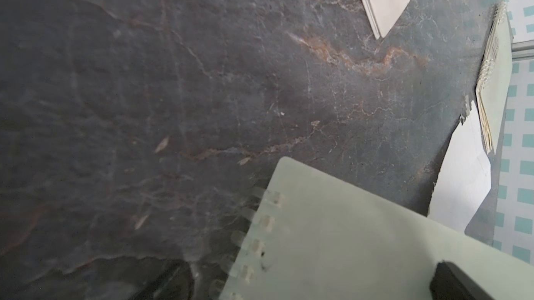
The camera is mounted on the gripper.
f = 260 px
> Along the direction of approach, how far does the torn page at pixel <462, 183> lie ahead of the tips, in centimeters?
~21.5 centimeters.
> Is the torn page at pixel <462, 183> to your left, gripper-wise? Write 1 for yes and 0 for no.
0
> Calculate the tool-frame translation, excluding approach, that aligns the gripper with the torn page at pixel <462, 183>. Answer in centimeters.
Right 20.8 centimeters, then down 12.0 centimeters.
